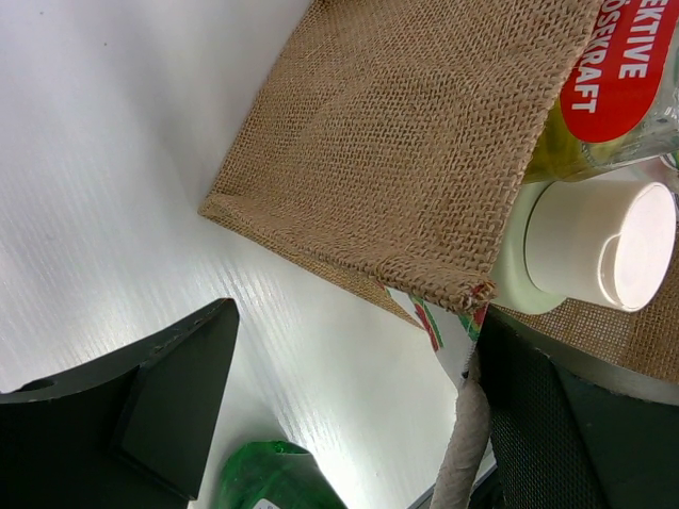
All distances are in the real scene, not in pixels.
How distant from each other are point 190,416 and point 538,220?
0.132 metres

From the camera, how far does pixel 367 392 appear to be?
0.970 ft

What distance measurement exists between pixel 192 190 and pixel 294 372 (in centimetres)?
12.5

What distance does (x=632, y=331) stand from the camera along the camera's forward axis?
8.76 inches

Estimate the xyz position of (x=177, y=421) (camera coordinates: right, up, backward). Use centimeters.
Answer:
(-3.9, -4.1, -10.1)

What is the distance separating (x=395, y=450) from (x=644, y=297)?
0.236 meters

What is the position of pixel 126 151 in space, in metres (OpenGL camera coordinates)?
(-0.093, 0.045, -0.182)

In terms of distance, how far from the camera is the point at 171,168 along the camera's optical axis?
7.61 inches

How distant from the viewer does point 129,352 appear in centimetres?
9.5

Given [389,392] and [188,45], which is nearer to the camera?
[188,45]

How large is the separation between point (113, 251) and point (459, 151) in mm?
159

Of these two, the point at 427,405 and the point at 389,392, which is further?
the point at 427,405

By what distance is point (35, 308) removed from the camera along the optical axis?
174 millimetres

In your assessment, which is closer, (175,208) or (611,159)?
(611,159)

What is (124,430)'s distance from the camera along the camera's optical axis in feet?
0.257

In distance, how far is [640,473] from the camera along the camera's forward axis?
5.9cm

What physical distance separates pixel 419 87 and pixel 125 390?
0.110m

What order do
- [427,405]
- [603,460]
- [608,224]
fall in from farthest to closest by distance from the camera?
[427,405], [608,224], [603,460]

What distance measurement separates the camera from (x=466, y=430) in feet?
0.334

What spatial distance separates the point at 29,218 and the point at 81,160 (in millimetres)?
31

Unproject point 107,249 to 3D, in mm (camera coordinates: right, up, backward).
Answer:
(-103, 2, -185)

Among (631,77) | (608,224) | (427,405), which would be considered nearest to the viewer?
(631,77)

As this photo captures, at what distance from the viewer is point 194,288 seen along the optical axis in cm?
21.1
